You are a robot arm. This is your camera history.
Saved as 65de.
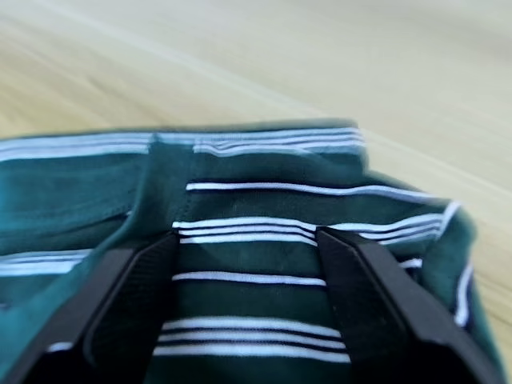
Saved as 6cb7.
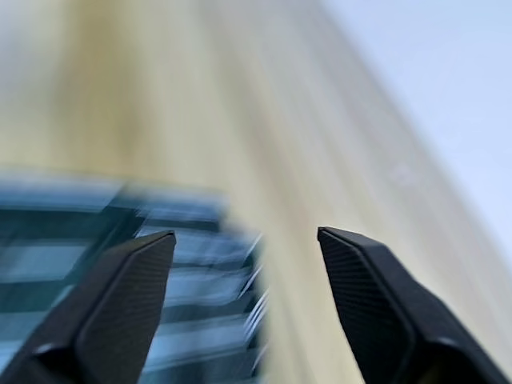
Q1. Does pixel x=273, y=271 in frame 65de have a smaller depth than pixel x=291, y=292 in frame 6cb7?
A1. yes

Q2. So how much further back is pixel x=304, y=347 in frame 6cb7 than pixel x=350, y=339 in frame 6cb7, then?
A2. 0.104 meters

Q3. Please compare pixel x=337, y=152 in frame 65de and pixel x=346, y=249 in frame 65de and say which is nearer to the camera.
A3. pixel x=346, y=249 in frame 65de

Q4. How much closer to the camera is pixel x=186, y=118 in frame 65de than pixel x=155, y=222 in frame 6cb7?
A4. 0.039 meters

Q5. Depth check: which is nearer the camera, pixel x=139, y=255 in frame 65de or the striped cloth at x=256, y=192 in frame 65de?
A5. pixel x=139, y=255 in frame 65de

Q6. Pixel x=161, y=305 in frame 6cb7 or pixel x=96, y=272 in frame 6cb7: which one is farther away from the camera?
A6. pixel x=161, y=305 in frame 6cb7

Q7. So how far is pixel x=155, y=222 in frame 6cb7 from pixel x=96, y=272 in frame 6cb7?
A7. 0.113 meters

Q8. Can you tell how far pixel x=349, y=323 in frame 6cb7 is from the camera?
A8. 0.075 meters

